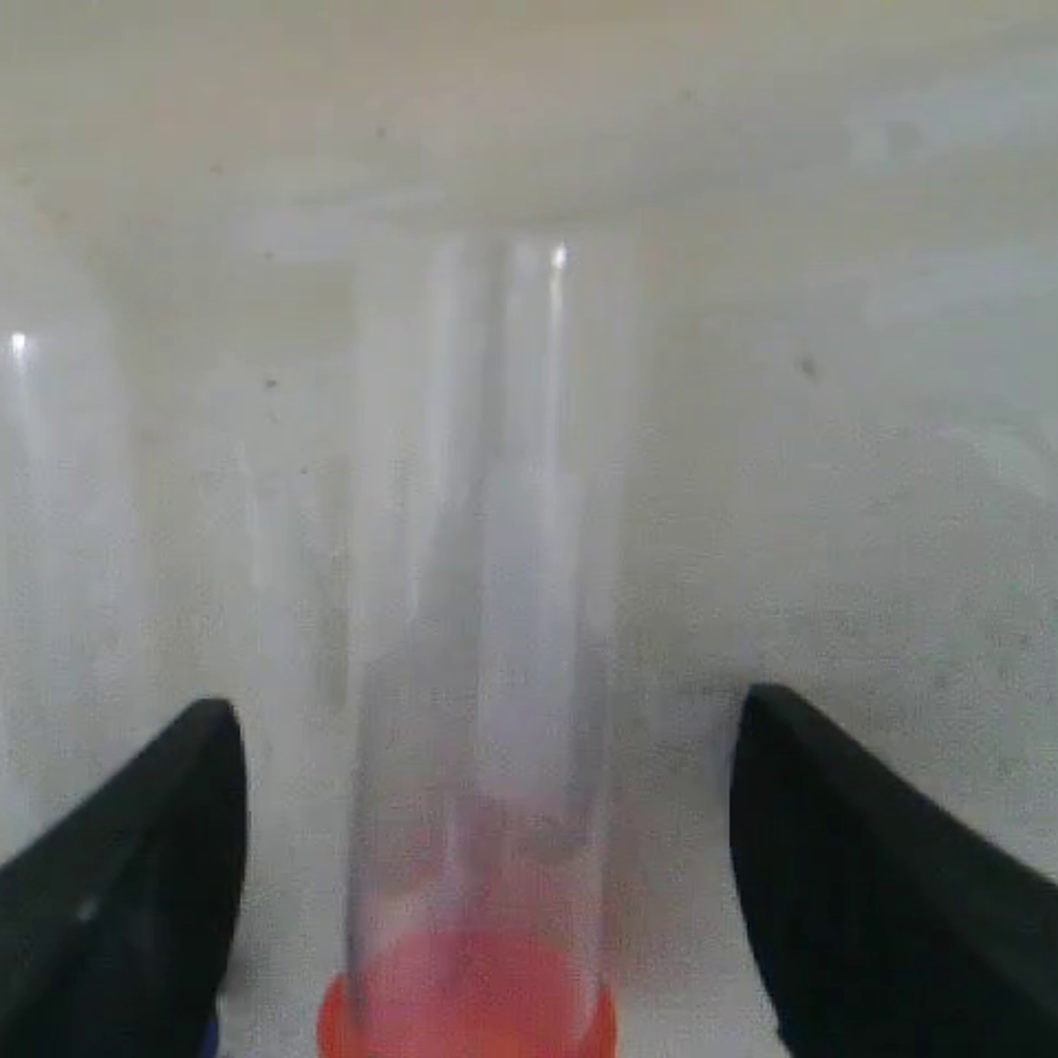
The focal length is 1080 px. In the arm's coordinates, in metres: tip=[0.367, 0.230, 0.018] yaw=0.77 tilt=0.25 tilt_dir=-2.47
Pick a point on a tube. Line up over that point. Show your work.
Tube: pixel (481, 554)
Spot straight below the gripper: (498, 734)
Gap right in the picture ≈ -0.002 m
Gap up in the picture ≈ 0.022 m
Picture right, in the arm's axes = (cos(yaw), sin(yaw)) = (cos(0.77), sin(0.77)) = (0.718, 0.696)
Picture up, in the arm's axes = (-sin(yaw), cos(yaw)) = (-0.696, 0.718)
Move = gap right · picture right + gap up · picture up = -0.002 · (0.718, 0.696) + 0.022 · (-0.696, 0.718) = (-0.017, 0.014) m
Target = tip + move = (0.367, 0.230) + (-0.017, 0.014) = (0.350, 0.244) m
Length of the move = √((-0.017)² + 0.014²) = 0.022 m
Lined up already (within 0.02 m)? 0.022 ≥ 0.02, so no
